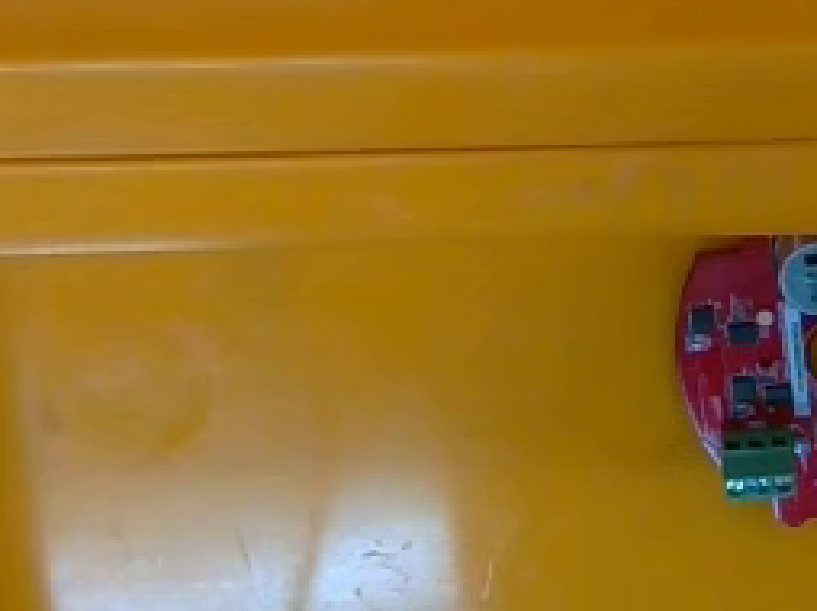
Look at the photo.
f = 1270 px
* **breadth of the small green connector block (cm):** 1.5
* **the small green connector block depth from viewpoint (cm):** 26.8
